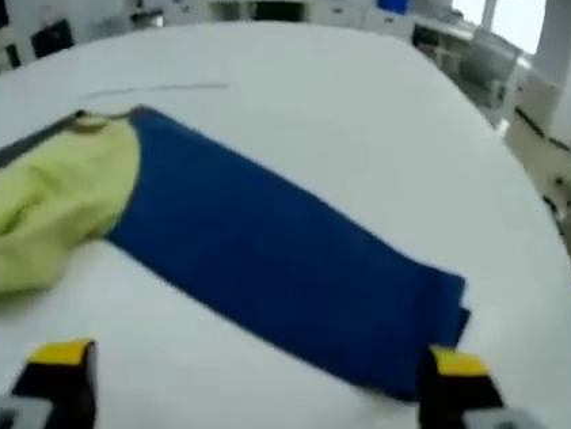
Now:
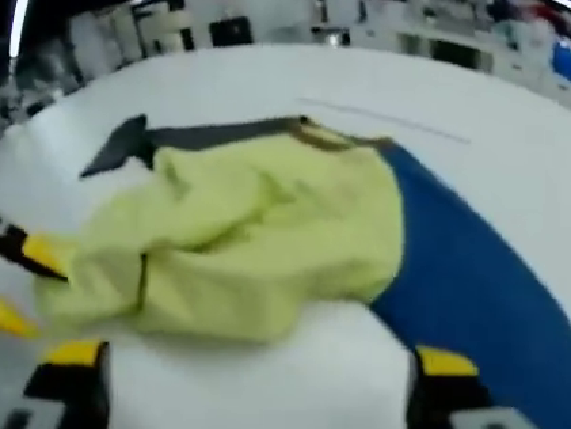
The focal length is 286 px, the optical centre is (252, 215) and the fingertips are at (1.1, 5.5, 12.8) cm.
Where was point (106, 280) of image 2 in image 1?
out of view
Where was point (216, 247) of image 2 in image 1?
[12, 230]
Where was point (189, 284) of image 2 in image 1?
out of view
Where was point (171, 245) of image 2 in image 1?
out of view
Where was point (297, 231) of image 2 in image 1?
[60, 201]
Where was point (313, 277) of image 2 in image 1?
[61, 230]
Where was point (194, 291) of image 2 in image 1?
out of view
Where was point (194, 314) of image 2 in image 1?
out of view
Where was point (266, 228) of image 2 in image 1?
[36, 207]
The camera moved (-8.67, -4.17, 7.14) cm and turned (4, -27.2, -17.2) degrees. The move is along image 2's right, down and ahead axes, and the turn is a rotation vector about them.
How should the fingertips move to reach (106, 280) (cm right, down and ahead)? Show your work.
In image 1: out of view, so can't triangulate
Depth by eye ≈ 18.3 cm
Right of the camera ≈ -10.5 cm
Down from the camera ≈ 4.7 cm
Offset = (right, down, depth) - fingertips = (-10.5, 4.7, 18.3) - (1.1, 5.5, 12.8) = (-11.6, -0.8, 5.5) cm
Is that point where the fingertips would close? no
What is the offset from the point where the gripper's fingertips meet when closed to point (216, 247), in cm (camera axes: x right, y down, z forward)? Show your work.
In image 1: (12, 230)
Lens distortion: too large to triangulate
Depth by eye ≈ 19.7 cm
Right of the camera = (x - centre x) * depth / focal length = (216 - 252) * 19.7 / 286 = -2.5 cm
Down from the camera = (y - centre y) * depth / focal length = (247 - 215) * 19.7 / 286 = 2.2 cm
Offset = (right, down, depth) - fingertips = (-2.5, 2.2, 19.7) - (1.1, 5.5, 12.8) = (-3.6, -3.3, 6.9) cm
Is that point where the fingertips would close? no
